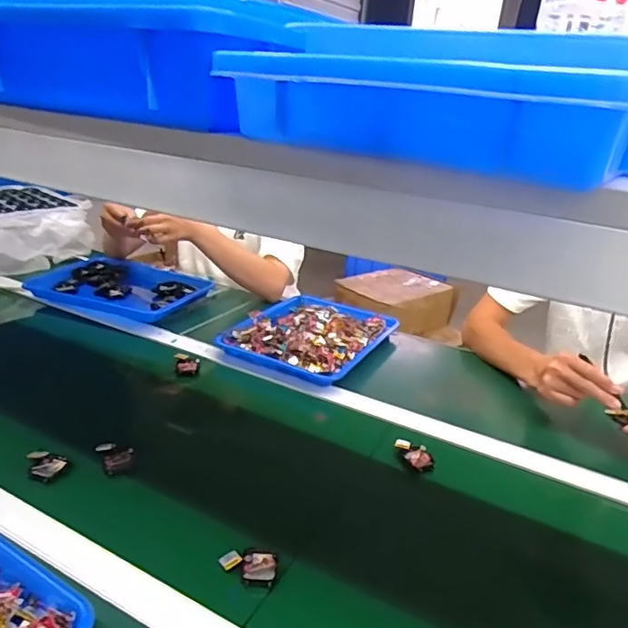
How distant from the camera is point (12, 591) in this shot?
1.537ft

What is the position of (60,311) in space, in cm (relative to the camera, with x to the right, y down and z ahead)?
(-53.8, -0.4, 114.0)

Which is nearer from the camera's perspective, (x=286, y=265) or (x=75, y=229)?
(x=286, y=265)

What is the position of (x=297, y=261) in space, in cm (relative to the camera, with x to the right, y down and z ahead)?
(-3.9, -11.7, 122.3)

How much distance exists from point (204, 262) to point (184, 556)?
88.1 cm

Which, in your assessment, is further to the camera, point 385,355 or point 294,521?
point 294,521

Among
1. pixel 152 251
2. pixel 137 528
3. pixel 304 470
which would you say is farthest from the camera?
pixel 152 251

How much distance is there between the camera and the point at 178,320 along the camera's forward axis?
1.101m

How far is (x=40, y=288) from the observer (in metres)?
1.114

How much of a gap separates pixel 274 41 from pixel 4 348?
1.277m

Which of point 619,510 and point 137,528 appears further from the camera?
point 619,510

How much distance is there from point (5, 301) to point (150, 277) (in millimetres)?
320

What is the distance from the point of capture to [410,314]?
2.466m

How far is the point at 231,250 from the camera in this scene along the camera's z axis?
1.125 meters

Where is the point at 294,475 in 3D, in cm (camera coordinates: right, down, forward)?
(-4.4, 36.3, 120.3)

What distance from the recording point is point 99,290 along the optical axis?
3.601 ft

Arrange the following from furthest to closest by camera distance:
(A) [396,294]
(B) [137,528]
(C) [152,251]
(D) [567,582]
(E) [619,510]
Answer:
1. (A) [396,294]
2. (C) [152,251]
3. (D) [567,582]
4. (E) [619,510]
5. (B) [137,528]

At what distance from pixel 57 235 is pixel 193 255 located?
0.325m

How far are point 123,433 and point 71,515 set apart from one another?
0.904m

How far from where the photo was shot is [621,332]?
3.165 ft

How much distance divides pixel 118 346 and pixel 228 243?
1.166 ft

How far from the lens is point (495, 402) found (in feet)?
3.182

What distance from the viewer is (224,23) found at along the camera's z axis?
0.978ft
